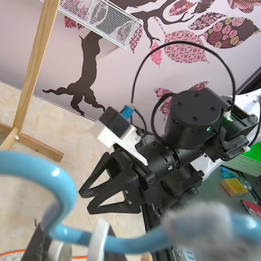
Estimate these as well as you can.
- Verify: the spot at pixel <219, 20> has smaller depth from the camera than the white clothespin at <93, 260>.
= No.
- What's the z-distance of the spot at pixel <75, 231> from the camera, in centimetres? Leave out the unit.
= 8
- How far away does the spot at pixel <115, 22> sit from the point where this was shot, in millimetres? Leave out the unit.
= 610
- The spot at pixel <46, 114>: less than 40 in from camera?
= Yes.
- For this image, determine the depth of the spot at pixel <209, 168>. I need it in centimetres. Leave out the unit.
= 54
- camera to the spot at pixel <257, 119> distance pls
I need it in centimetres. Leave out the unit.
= 40
